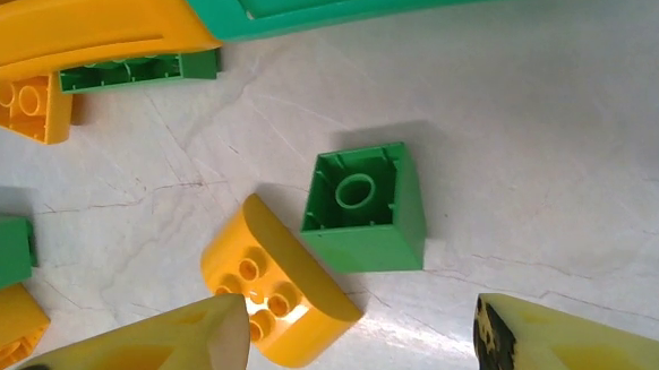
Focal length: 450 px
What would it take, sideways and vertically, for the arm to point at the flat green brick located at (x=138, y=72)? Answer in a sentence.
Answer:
It needs 8 centimeters left and 2 centimeters up.
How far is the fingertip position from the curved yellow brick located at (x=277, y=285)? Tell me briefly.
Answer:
Something like 7 centimeters.
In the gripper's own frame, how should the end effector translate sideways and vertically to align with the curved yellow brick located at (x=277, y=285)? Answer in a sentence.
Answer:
You'd move 3 centimeters left and 4 centimeters down.
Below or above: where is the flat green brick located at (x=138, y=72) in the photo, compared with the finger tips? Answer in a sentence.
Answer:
The flat green brick located at (x=138, y=72) appears above the finger tips in the photo.
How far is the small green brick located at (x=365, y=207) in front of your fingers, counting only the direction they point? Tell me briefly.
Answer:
Approximately 5 centimeters.
